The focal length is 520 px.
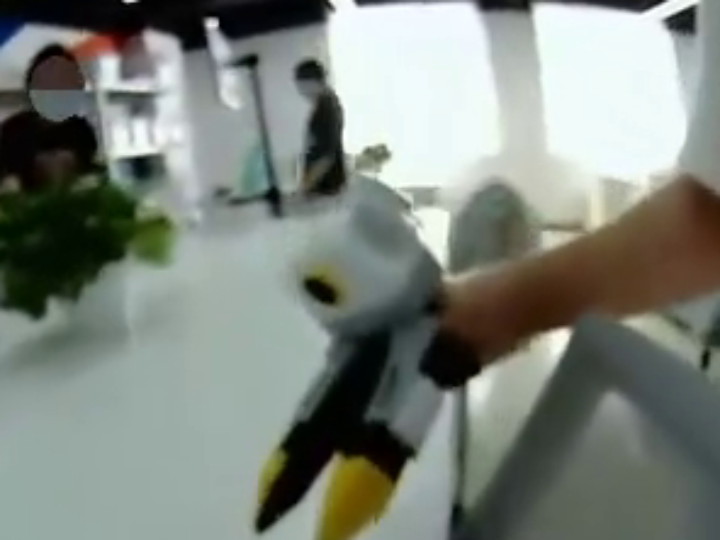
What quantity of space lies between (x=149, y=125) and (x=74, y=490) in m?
4.323

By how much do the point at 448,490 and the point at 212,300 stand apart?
0.706 meters

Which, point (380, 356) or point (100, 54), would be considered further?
point (100, 54)

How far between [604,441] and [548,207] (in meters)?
5.199

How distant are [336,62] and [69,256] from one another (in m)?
4.960

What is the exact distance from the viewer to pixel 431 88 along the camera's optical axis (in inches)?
199.76

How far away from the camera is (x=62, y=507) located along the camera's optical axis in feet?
1.215

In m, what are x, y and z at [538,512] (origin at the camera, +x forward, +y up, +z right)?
(0.285, -0.140, 0.119)

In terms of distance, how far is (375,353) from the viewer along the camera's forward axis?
1.002ft

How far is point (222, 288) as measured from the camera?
1.075 metres

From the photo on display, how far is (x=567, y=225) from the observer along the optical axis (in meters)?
5.060

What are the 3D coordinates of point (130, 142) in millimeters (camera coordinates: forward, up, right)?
(3884, 1131, -1794)

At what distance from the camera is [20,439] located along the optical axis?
49.0 cm

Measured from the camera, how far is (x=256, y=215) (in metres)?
2.200

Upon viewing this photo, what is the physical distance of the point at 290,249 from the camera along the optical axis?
4.652 ft

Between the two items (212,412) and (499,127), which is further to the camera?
(499,127)

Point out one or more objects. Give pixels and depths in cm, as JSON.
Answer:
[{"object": "green plant", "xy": [79, 234], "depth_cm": 74.7}]

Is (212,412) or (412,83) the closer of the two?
(212,412)
